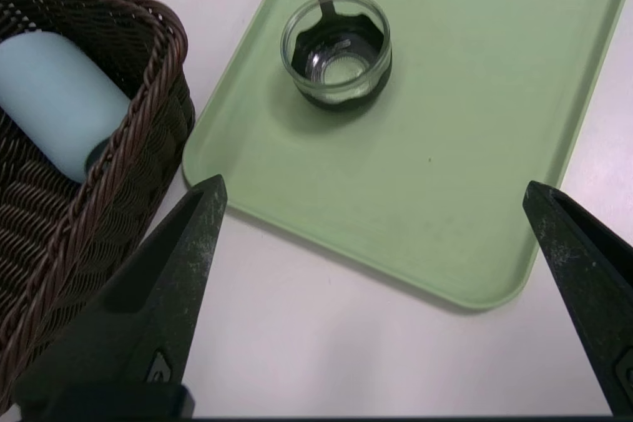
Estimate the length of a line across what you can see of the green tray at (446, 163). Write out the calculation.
Physical size ≈ 27.0 cm
Edge pixels: (244, 35), (571, 150)
Size in pixels = √((571 − 244)² + (150 − 35)²) = 347 px
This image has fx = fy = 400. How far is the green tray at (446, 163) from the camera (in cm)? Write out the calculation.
Distance from the camera = focal length × physical size ÷ size in pixels = 400 × 27.0 ÷ 347 = 31.1 cm
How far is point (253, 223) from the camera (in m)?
0.309
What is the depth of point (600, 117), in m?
0.282
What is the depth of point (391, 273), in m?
0.273
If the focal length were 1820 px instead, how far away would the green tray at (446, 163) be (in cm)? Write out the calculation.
Distance from the camera = focal length × physical size ÷ size in pixels = 1820 × 27.0 ÷ 347 = 141.6 cm
